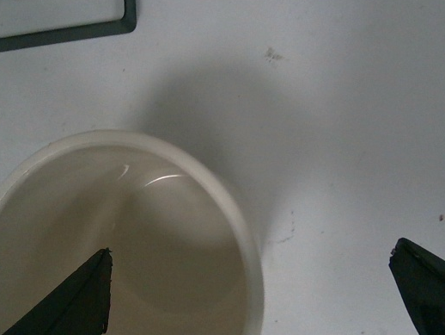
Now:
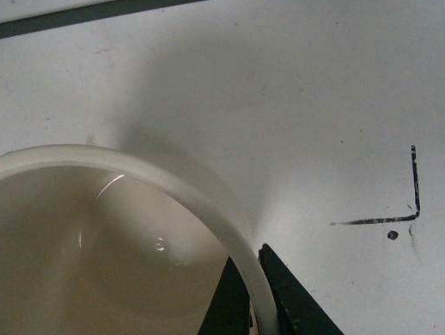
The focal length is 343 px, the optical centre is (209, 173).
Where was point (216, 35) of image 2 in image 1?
[30, 78]
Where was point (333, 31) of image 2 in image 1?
[120, 76]
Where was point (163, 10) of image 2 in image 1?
out of view
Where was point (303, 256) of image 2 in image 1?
hidden
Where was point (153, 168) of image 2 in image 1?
moved
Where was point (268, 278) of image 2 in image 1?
on the gripper
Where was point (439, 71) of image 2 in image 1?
[202, 112]
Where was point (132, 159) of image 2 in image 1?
moved
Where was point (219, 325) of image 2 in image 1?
on the gripper
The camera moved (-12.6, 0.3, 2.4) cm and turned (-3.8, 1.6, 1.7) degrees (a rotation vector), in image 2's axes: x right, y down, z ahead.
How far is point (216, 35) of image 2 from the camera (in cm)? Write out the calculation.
Match in image 1: (30, 78)
Lens distortion: small
With the camera's turn undone = (30, 78) rotated by (3.8, -1.6, -1.7) degrees = (11, 57)
Shift in x = 11 - 216 = -205 px
Pixels from centre = 11 - 209 = -198 px
Depth = (focal length × move right - pixels from centre × move ahead) / shift = (343 × (-12.6) - (-198) × 2.4) / (-205) = (-4321.8 - (-475.2)) / (-205) = -3846.6 / (-205) = 18.8 cm
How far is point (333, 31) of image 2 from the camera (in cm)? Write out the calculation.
Match in image 1: (120, 76)
Lens distortion: small
With the camera's turn undone = (120, 76) rotated by (3.8, -1.6, -1.7) degrees = (104, 53)
Shift in x = 104 - 333 = -229 px
Pixels from centre = 104 - 209 = -105 px
Depth = (focal length × move right - pixels from centre × move ahead) / shift = (343 × (-12.6) - (-105) × 2.4) / (-229) = (-4321.8 - (-252)) / (-229) = -4069.8 / (-229) = 17.8 cm
